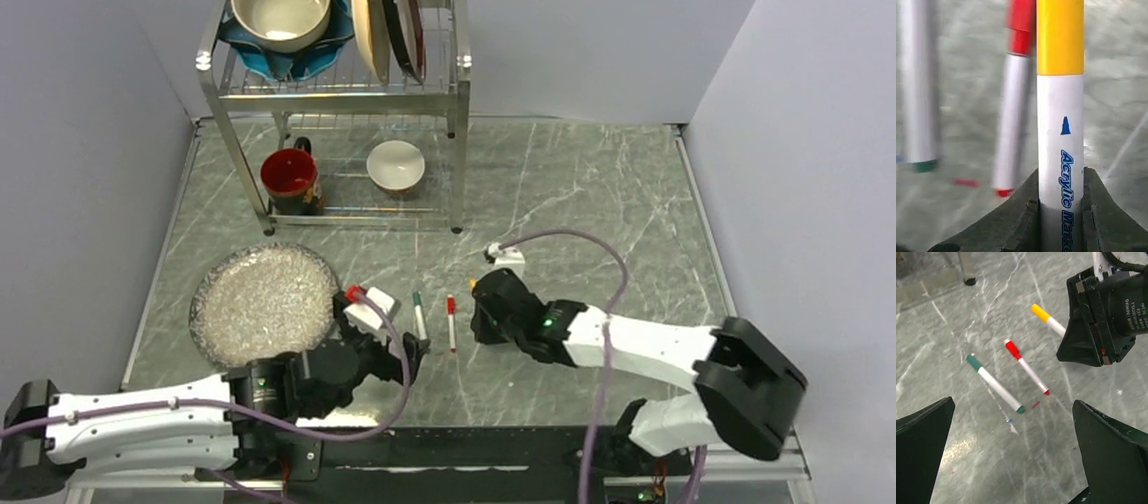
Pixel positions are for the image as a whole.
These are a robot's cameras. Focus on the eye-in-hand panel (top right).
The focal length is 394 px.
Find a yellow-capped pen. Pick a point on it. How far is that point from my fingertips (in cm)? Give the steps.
Where the fingertips would meet: at (1064, 178), depth ~ 14.9 cm
Yellow-capped pen: at (1060, 142), depth ~ 10.6 cm
Forward = object depth - fingertip depth = 10.6 - 14.9 = -4.3 cm
Right of the fingertips ~ 0.0 cm
Down from the fingertips ~ -1.5 cm
Total distance = sqrt(forward**2 + right**2 + down**2) = sqrt((-4.3)**2 + 0.0**2 + (-1.5)**2) = 4.6 cm
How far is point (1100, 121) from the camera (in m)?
0.19
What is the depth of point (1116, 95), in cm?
18.2
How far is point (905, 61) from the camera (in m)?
0.20
